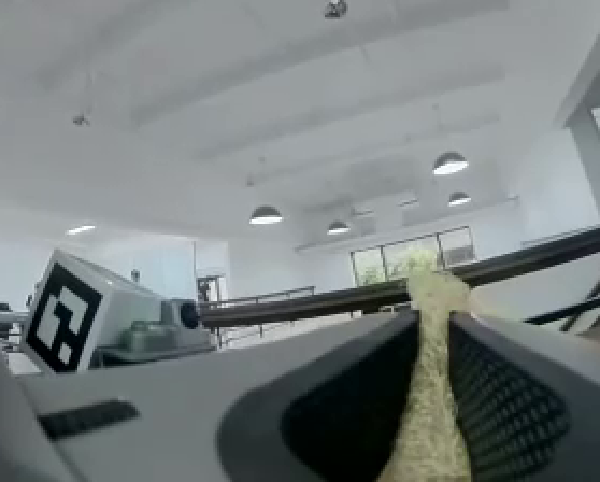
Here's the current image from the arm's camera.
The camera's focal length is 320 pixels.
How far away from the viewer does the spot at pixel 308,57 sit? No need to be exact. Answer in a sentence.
The z-distance from the camera to the spot at pixel 308,57 is 3.6 meters.
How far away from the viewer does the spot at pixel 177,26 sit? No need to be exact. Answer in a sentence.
The z-distance from the camera to the spot at pixel 177,26 is 3.1 meters.
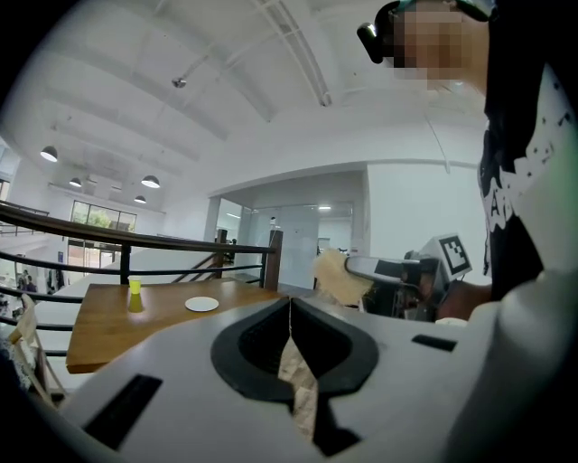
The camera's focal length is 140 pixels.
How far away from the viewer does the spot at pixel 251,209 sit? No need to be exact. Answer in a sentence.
The z-distance from the camera to the spot at pixel 251,209 is 4.9 meters.
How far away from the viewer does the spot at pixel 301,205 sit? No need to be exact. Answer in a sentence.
The z-distance from the camera to the spot at pixel 301,205 is 4.0 meters.
